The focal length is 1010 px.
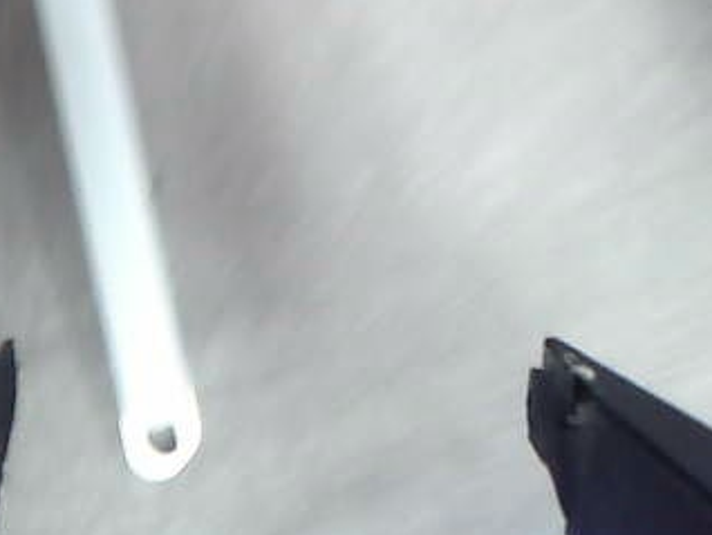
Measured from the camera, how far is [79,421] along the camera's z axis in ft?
0.943

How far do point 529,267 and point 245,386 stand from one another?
0.348ft

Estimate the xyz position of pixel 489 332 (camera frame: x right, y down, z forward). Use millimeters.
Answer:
(43, 21, 337)

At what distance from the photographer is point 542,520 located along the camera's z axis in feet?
1.086

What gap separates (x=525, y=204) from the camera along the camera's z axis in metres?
0.351

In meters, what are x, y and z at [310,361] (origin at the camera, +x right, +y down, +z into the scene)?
(-0.014, 0.029, 0.314)

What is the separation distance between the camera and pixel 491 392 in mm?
333

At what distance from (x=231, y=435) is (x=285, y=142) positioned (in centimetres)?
9.3

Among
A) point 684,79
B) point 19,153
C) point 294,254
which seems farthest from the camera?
point 684,79

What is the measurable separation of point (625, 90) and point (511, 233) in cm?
7.4

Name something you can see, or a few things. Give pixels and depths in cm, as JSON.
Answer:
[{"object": "brush handle", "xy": [106, 173], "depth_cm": 28.1}]

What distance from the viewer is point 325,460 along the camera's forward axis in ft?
1.018

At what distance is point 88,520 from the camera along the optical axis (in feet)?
0.932

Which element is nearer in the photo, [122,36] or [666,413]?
[666,413]

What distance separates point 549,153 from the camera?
0.358m

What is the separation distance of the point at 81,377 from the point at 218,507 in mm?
54

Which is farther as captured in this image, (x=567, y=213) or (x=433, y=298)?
(x=567, y=213)

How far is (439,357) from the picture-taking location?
1.080ft
